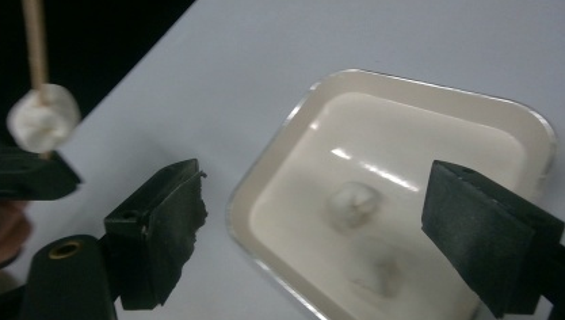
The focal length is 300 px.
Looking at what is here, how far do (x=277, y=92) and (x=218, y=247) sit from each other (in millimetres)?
146

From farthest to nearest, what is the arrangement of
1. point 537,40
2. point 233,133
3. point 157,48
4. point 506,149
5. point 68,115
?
point 157,48
point 233,133
point 537,40
point 506,149
point 68,115

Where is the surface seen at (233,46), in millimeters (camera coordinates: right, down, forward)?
(-58, -135, 352)

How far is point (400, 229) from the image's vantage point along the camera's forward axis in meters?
0.167

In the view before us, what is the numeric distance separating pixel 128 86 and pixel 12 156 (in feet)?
0.990

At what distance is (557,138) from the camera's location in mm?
158

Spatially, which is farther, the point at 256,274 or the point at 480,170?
the point at 256,274

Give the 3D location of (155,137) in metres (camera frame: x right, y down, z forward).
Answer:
(-0.140, -0.025, 0.323)

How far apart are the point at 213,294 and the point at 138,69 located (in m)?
0.363

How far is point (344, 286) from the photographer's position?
0.539ft

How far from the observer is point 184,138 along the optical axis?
29.9 centimetres

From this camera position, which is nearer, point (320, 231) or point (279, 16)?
point (320, 231)

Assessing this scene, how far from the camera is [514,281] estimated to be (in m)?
0.064

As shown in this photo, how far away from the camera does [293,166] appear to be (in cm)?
22.3

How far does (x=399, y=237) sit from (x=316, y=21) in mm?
239

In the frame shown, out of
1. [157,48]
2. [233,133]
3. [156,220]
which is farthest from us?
[157,48]

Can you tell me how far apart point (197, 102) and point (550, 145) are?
29.3 centimetres

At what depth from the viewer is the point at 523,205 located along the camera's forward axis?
67 mm

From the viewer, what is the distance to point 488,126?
173mm

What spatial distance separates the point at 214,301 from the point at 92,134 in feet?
1.025

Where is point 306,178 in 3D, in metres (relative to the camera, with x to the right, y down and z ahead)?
(0.018, 0.013, 0.212)

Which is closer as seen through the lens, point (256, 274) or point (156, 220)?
point (156, 220)

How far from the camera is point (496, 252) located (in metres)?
0.068
